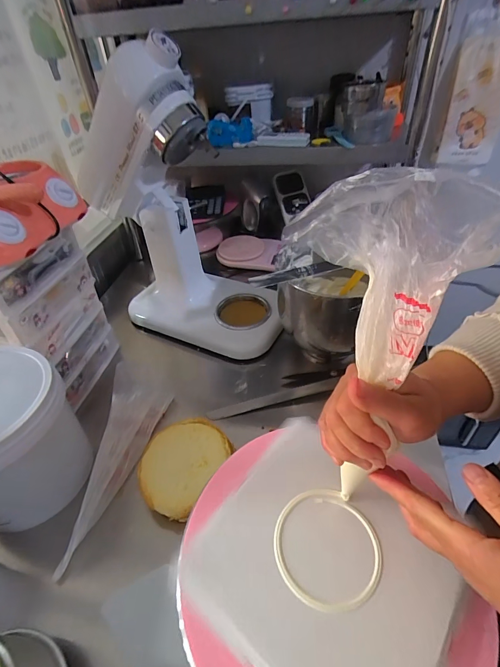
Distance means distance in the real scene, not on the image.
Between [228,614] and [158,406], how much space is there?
15.21 inches

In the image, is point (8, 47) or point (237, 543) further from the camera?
point (8, 47)

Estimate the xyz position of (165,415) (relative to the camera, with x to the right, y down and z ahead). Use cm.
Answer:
(-15.7, 15.2, 64.1)

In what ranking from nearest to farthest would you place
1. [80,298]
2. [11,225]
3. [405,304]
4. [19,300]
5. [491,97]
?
1. [405,304]
2. [11,225]
3. [19,300]
4. [80,298]
5. [491,97]

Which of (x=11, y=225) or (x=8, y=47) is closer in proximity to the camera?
(x=11, y=225)

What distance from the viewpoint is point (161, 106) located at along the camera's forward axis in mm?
547

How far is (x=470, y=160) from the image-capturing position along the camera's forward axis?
0.904 m

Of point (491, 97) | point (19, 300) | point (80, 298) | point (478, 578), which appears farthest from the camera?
point (491, 97)

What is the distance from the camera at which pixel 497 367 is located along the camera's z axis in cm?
32.3

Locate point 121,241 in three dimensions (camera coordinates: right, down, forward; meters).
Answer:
(-0.377, -0.269, 1.010)

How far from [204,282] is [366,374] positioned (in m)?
0.624

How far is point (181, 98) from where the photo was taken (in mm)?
551

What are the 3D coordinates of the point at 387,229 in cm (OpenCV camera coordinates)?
(9.0, -6.8, 22.6)

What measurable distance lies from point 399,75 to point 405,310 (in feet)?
3.335

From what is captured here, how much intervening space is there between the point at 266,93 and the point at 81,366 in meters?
0.777

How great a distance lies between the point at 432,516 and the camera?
10.47 inches

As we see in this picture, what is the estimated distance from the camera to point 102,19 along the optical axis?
0.754 m

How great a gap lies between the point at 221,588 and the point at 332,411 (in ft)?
0.640

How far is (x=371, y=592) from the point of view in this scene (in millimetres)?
308

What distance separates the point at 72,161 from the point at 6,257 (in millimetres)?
544

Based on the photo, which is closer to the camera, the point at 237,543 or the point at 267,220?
the point at 237,543

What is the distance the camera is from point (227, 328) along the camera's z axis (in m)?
0.755

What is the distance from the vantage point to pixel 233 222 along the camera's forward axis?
1150 mm
